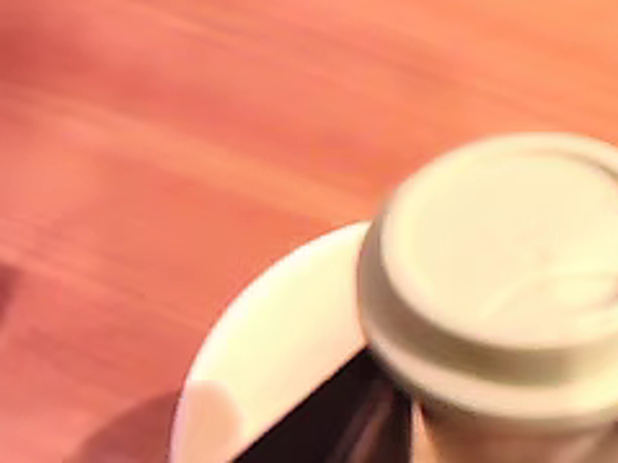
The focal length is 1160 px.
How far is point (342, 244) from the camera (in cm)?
20.4
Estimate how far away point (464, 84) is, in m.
0.341
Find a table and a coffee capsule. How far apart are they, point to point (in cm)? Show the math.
Table: at (40, 117), depth ≈ 31.9 cm
Coffee capsule: at (536, 293), depth ≈ 11.1 cm
Gap across the image ≈ 12.7 cm
Depth gap = 31.9 − 11.1 = 20.8 cm
Distance = √(gap across the image² + depth gap²) = √(12.7² + 20.8²) = 24.4 cm
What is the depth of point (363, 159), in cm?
31.9
